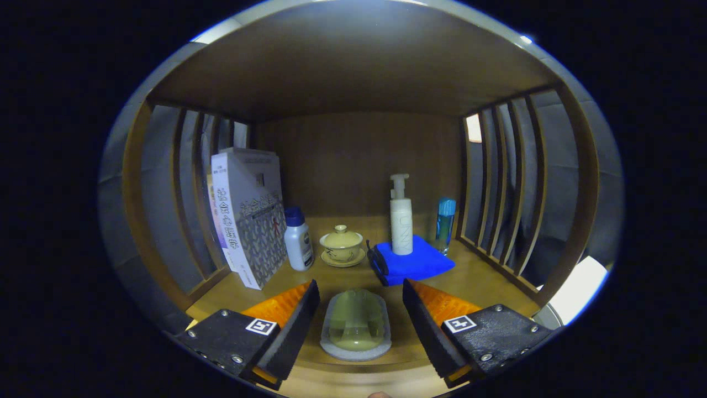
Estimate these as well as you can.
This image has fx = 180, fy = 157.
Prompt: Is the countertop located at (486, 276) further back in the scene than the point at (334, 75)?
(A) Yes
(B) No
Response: A

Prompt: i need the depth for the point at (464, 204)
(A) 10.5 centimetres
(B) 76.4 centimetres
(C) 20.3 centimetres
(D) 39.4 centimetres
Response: D

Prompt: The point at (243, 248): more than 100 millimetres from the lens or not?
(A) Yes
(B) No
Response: A

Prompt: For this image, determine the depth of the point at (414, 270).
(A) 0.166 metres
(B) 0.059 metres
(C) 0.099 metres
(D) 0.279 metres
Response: D

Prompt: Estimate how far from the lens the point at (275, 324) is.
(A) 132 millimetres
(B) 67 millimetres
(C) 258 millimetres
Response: B

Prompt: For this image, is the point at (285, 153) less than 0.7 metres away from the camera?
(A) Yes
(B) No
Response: A

